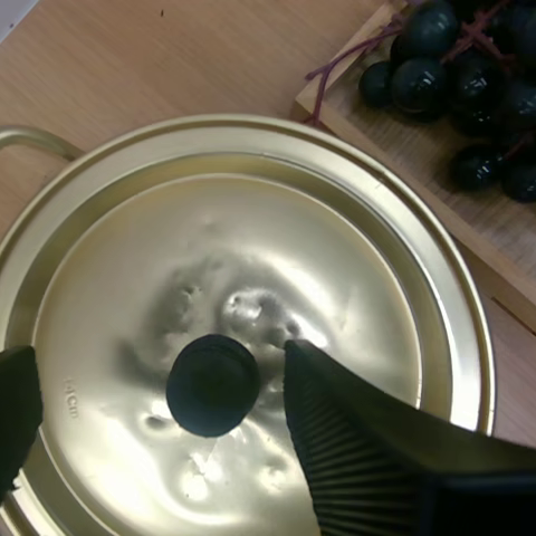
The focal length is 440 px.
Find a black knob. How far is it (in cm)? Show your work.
Position in the image: (212, 384)
Endpoints: (190, 431), (235, 341)
Apparent size = sqrt((235 - 190)^2 + (431 - 341)^2) = 101 px
Real size: about 2.8 cm
Depth = focal length * real size / apparent size = 440 * 2.8 / 101 = 12.2 cm
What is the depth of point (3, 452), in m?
0.099
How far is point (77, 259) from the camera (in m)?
0.149
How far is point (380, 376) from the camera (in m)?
0.139
